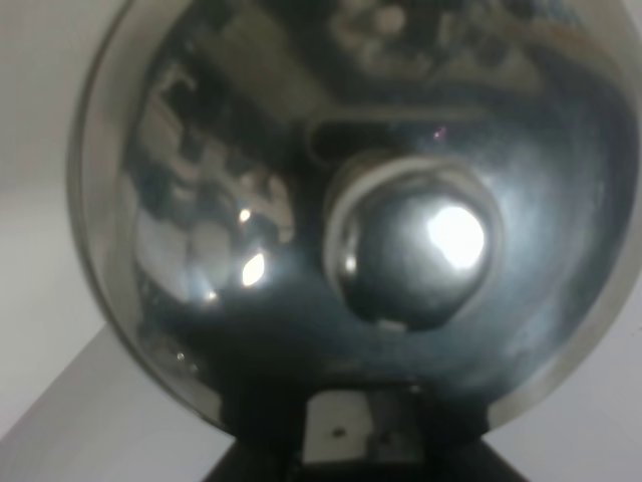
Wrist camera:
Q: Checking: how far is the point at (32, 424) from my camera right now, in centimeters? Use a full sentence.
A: The distance between the lens and the point at (32, 424) is 40.4 cm.
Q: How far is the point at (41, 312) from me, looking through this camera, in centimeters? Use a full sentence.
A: Relative to the camera, the point at (41, 312) sits at a depth of 33.7 cm.
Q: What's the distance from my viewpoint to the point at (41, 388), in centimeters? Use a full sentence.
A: The distance between the lens and the point at (41, 388) is 39.8 cm.
